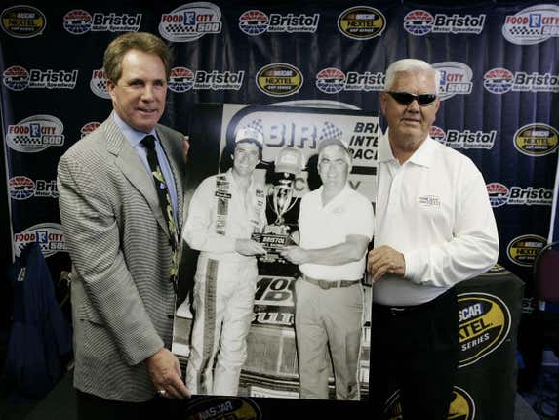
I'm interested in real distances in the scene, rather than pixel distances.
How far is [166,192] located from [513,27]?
10.8 ft

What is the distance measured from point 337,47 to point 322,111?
2253 millimetres

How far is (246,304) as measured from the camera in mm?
1493

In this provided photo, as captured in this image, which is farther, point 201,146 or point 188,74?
point 188,74

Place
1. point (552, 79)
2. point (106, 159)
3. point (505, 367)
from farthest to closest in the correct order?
1. point (552, 79)
2. point (505, 367)
3. point (106, 159)

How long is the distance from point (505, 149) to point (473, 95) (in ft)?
1.68

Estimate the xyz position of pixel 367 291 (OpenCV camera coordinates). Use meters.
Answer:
(0.30, 0.28, 1.49)

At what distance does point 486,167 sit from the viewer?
359 cm

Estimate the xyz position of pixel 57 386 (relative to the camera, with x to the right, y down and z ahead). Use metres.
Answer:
(-1.58, 1.25, 3.13)

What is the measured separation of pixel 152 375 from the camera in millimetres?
1407

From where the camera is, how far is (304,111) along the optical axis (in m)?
1.55

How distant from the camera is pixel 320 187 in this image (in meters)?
1.52

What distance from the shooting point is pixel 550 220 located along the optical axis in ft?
11.7

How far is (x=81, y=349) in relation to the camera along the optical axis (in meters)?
1.42

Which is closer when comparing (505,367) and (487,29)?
(505,367)

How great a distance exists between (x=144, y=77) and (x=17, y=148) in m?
2.90

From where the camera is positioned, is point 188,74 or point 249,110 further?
point 188,74

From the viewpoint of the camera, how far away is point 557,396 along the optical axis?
2.94 metres

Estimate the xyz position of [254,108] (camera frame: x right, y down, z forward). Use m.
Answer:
(-0.09, -0.36, 1.55)

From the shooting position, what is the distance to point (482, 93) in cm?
353

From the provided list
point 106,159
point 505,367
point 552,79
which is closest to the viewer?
point 106,159

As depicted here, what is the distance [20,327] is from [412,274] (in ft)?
9.01

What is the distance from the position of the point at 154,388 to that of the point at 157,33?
117 inches
